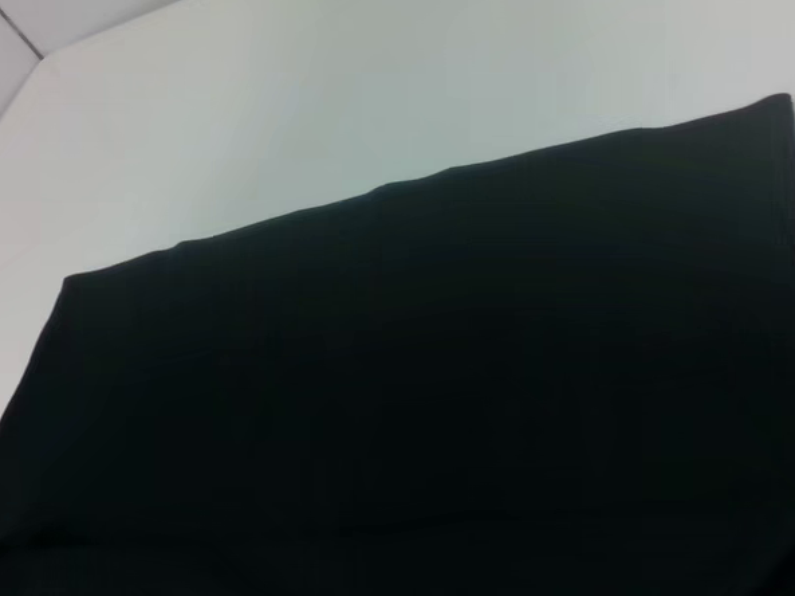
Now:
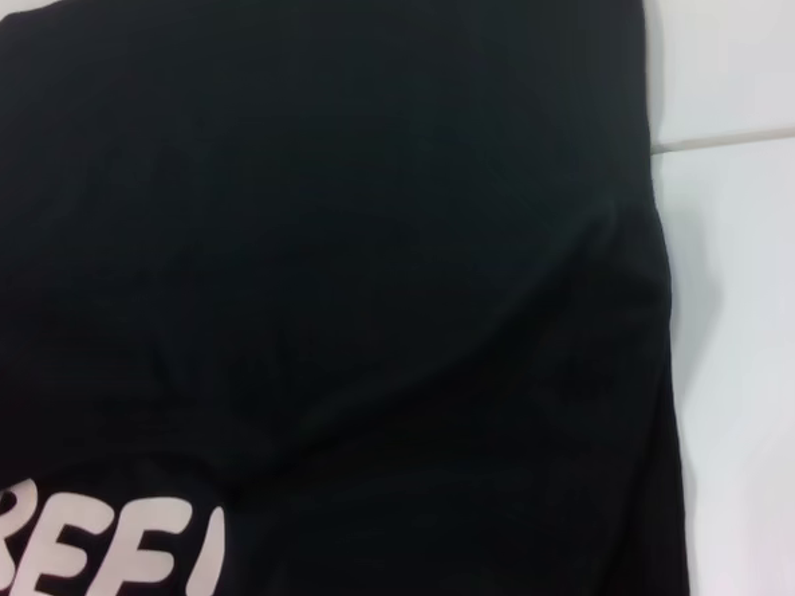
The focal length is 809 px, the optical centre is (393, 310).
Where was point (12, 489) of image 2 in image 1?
out of view
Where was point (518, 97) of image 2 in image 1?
[701, 354]
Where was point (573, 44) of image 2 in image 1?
[753, 302]
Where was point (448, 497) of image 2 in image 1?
out of view
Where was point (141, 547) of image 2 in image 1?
out of view
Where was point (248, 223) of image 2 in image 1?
[425, 474]
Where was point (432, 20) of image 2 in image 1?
[597, 270]
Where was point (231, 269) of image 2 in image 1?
[411, 523]
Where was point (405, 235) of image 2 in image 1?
[597, 499]
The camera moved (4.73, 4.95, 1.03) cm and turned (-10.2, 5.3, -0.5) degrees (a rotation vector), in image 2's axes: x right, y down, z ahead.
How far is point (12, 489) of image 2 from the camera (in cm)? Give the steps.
Match in image 1: out of view, so can't triangulate
Depth by eye ≈ 36.4 cm
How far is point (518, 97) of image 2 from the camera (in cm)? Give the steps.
Match in image 1: (701, 354)
Lens distortion: small
With the camera's turn undone = (701, 354) rotated by (10.2, -5.3, 0.5) degrees = (620, 212)
Parallax in y = 212 - 97 = 115 px
Pixels from centre = 212 - 310 = -98 px
Depth = (focal length · move down - pixels from centre · move ahead) / parallax = (809 · 4.95 - (-98) · 1.03) / 115 = (4004.55 - (-100.94)) / 115 = 4105.49 / 115 = 35.7 cm
